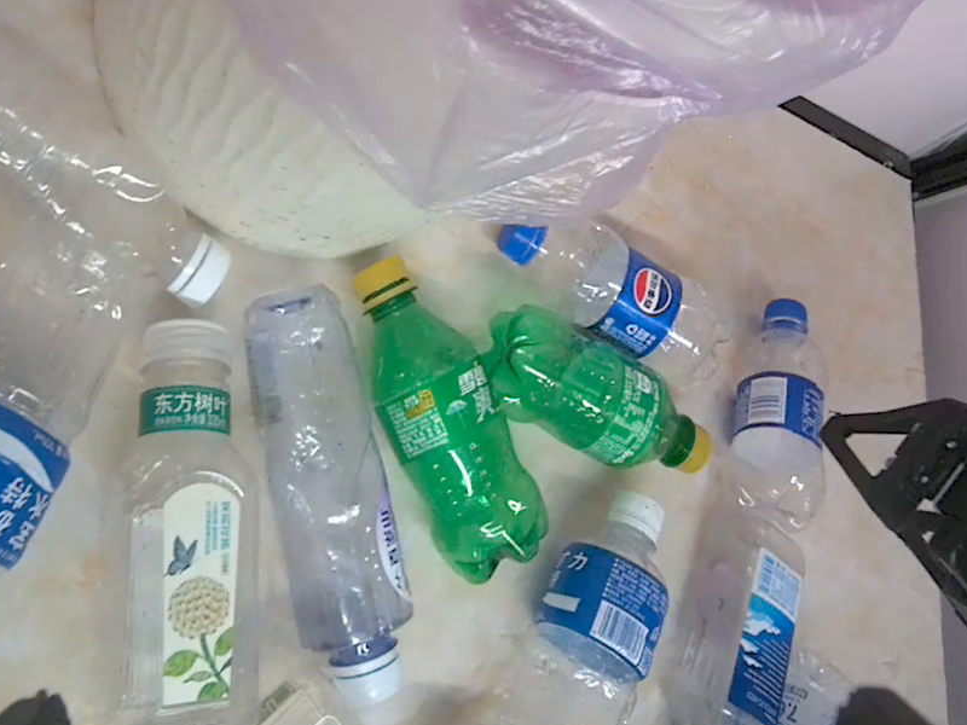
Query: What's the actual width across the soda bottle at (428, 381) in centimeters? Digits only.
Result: 6
